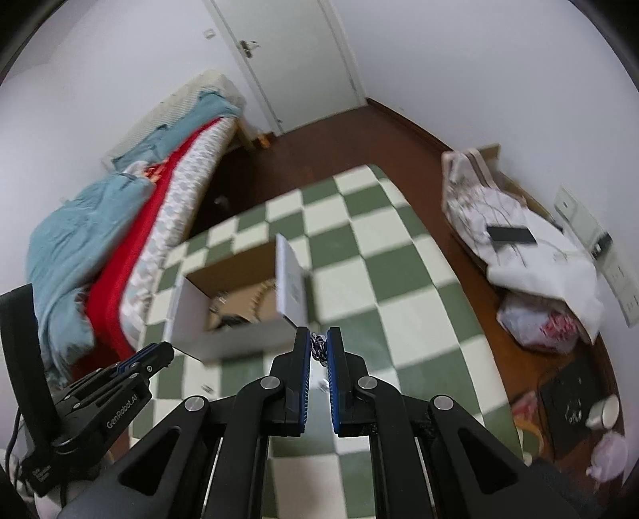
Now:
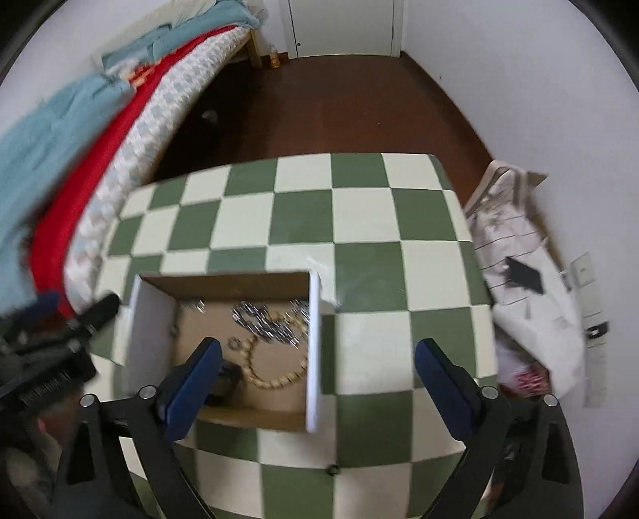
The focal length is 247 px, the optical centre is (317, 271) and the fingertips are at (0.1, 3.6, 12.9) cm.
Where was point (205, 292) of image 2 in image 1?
[226, 281]
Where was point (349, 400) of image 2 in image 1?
[329, 322]
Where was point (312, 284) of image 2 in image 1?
[279, 241]
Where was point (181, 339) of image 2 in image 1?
[212, 320]
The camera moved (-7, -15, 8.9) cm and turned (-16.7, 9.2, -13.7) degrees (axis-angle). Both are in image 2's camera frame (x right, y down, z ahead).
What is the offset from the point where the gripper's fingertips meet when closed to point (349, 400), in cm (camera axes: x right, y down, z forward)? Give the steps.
Same point in image 1: (329, 322)
Lens distortion: too large to triangulate
Depth ≈ 21.0 cm
Right of the camera ≈ 3.0 cm
Down from the camera ≈ 12.3 cm
Offset = (right, down, depth) − fingertips = (3.0, 12.3, 21.0) − (0.1, 3.6, 12.9) = (2.9, 8.7, 8.1) cm
Would closing now pinch that exact spot? no
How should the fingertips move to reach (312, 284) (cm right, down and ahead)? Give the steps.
Same point in image 1: (279, 241)
Lens distortion: small
Corrected for the turn = (279, 241) rotated by (16.7, -9.2, 13.7) degrees = (250, 146)
Parallax in y = 146 − 284 = -138 px
Pixels from centre = 146 − 271 = -125 px
Depth = (focal length × move down − pixels from centre × move ahead) ÷ parallax = (247 × (-15) − (-125) × 8.9) ÷ (-138) = (-3705 − (-1112.5)) ÷ (-138) = -2592.5 ÷ (-138) = 18.8 cm
Right of the camera = (x − centre x) × depth ÷ focal length = (312 − 317) × 18.8 ÷ 247 = -0.4 cm
Down from the camera = (y − centre y) × depth ÷ focal length = (284 − 271) × 18.8 ÷ 247 = 1.0 cm
Offset = (right, down, depth) − fingertips = (-0.4, 1.0, 18.8) − (0.1, 3.6, 12.9) = (-0.5, -2.6, 5.9) cm
Would closing now pinch that exact spot? no
